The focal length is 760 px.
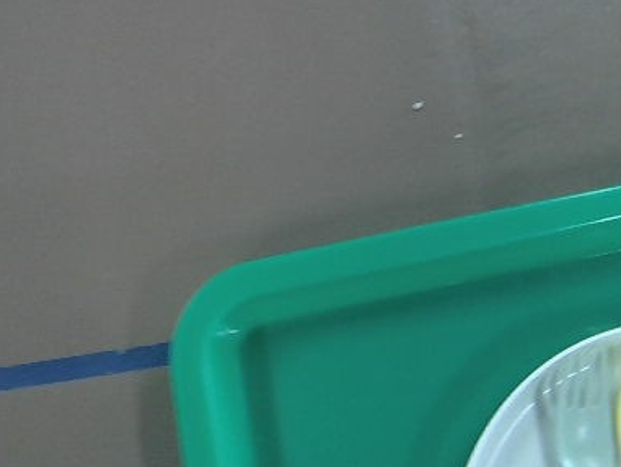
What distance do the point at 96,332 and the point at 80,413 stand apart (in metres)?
0.04

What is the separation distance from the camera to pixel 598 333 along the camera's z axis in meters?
0.34

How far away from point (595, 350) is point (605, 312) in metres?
0.02

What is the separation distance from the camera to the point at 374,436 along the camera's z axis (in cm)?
32.5

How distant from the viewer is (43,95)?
1.144ft

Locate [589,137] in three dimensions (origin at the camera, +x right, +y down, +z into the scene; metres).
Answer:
(0.130, -0.045, 0.354)

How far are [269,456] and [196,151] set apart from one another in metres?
0.14

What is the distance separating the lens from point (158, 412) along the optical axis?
338 millimetres

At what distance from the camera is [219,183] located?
347 millimetres

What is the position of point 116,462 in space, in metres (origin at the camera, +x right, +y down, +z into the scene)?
(-0.085, 0.100, 0.335)

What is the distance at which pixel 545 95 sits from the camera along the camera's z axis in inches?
13.99

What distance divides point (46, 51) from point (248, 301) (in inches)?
6.07

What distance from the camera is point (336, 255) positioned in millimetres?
311

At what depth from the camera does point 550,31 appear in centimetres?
35.9

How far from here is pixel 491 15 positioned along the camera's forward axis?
358 mm

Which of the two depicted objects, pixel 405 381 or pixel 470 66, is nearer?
pixel 405 381

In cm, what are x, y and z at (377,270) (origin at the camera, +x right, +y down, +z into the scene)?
(2.7, 1.5, 31.1)

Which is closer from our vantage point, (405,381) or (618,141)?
(405,381)

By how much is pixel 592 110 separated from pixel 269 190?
0.511 ft

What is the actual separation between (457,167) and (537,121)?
4.4 centimetres
